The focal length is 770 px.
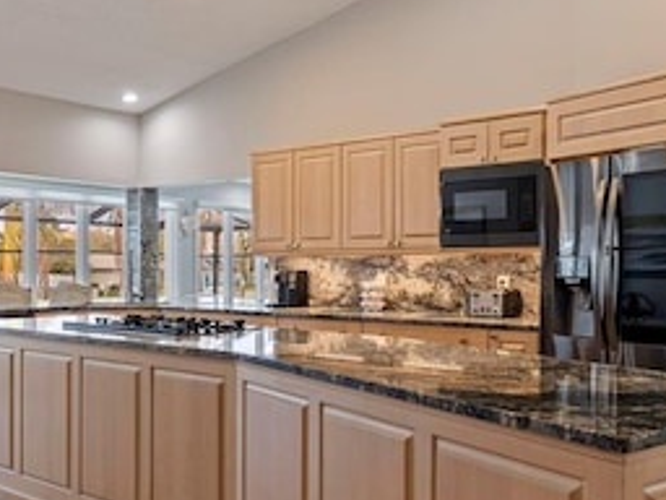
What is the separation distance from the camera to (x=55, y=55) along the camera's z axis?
234 inches

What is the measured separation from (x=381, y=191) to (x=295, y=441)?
10.3 ft

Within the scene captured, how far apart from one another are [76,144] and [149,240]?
112cm

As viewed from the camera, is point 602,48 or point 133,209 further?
point 133,209

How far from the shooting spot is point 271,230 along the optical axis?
6.01 metres

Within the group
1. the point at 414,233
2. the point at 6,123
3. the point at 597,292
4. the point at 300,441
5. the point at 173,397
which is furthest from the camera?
the point at 6,123

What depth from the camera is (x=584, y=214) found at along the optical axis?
12.6 ft

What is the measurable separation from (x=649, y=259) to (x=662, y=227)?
0.51ft

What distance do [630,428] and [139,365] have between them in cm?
218

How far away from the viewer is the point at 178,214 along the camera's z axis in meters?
7.60

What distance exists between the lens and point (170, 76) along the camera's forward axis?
665 centimetres

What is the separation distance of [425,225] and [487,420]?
340cm

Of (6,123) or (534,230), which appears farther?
(6,123)

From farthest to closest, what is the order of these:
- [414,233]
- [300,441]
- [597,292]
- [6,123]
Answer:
[6,123] → [414,233] → [597,292] → [300,441]

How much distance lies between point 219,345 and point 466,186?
2317mm

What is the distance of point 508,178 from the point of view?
4.52 m

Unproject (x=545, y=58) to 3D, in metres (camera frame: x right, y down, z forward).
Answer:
(1.29, -1.16, 4.66)

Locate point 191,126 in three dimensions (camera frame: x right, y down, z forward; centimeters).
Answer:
(-127, -111, 701)

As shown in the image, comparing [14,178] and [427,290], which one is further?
[14,178]

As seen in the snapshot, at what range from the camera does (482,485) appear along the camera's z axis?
5.59 ft

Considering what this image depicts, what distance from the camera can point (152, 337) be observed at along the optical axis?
3199mm

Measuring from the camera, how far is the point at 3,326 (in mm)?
3910

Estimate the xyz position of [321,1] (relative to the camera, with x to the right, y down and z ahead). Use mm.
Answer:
(-79, -1785, 5578)
